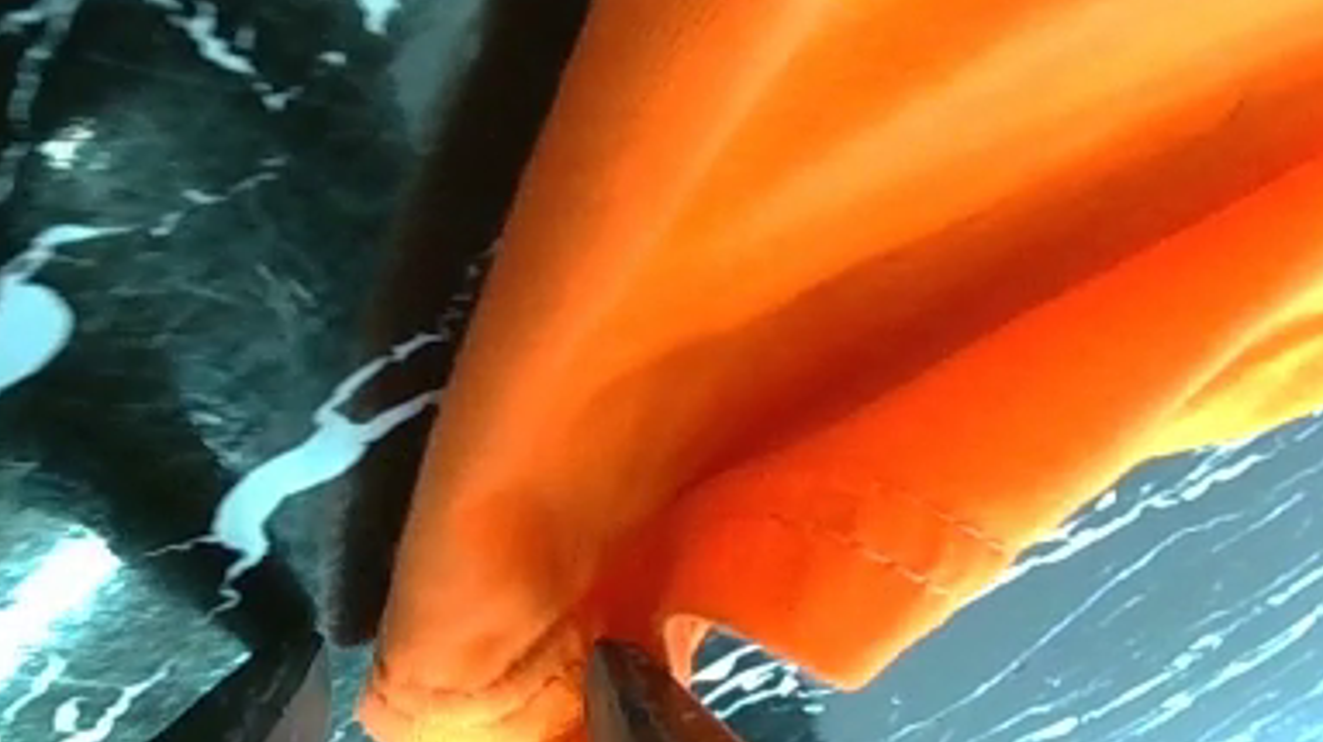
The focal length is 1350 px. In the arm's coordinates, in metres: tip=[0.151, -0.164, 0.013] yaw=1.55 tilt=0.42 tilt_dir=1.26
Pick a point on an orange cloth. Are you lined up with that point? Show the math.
Orange cloth: pixel (1058, 101)
Where the gripper would land: (443, 659)
Offset right in the picture ≈ 0.058 m
Offset up in the picture ≈ 0.058 m
Picture right, in the arm's axes = (cos(yaw), sin(yaw)) = (cos(1.55), sin(1.55)) = (0.021, 1.000)
Picture up, in the arm's axes = (-sin(yaw), cos(yaw)) = (-1.000, 0.021)
Move = offset right × picture right + offset up × picture up = 0.058 × (0.021, 1.000) + 0.058 × (-1.000, 0.021) = (-0.057, 0.059) m
New position = tip + move = (0.151, -0.164) + (-0.057, 0.059) = (0.094, -0.105) m
Length of the move = √((-0.057)² + 0.059²) = 0.082 m
Lined up (within 0.02 m)? 0.082 ≥ 0.02, so no
